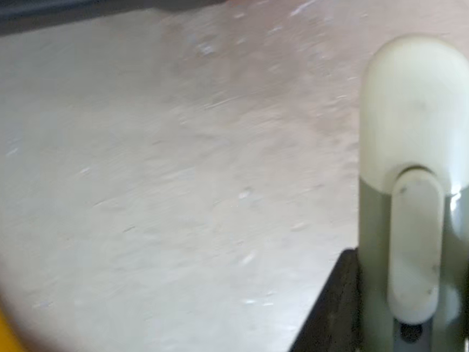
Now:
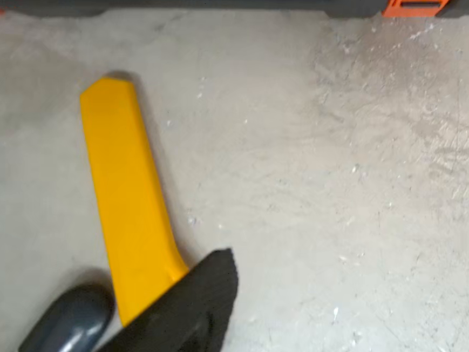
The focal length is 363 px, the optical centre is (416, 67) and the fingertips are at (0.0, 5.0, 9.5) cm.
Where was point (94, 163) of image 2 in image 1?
out of view
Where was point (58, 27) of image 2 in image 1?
out of view
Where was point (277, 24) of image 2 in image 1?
[103, 36]
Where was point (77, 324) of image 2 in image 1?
out of view
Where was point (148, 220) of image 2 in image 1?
out of view
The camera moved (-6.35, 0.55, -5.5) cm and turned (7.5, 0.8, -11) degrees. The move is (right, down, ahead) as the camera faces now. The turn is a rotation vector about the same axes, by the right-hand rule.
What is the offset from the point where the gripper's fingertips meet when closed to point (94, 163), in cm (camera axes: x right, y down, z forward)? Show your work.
In image 1: out of view, so can't triangulate
Estimated depth ≈ 18.4 cm
Right of the camera ≈ -16.4 cm
Down from the camera ≈ 4.6 cm
From the fingertips = (right, down, depth) - fingertips = (-16.4, 4.6, 18.4) - (0.0, 5.0, 9.5) = (-16.4, -0.4, 8.9) cm
Would closing now pinch that exact spot? no
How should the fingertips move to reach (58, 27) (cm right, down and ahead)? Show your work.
In image 1: out of view, so can't triangulate
Estimated depth ≈ 19.9 cm
Right of the camera ≈ -19.7 cm
Down from the camera ≈ -2.0 cm
From the fingertips = (right, down, depth) - fingertips = (-19.7, -2.0, 19.9) - (0.0, 5.0, 9.5) = (-19.7, -7.0, 10.4) cm
Would closing now pinch that exact spot? no
